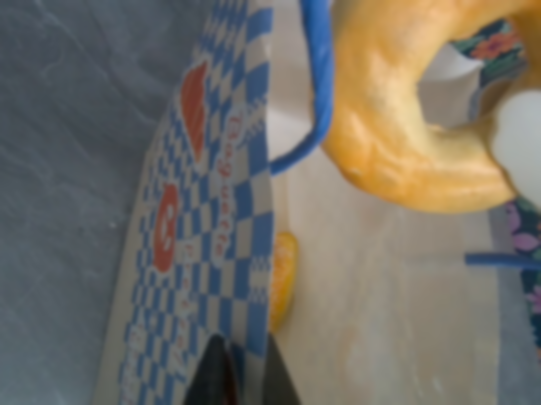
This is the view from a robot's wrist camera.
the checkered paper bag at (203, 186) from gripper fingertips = 55 mm
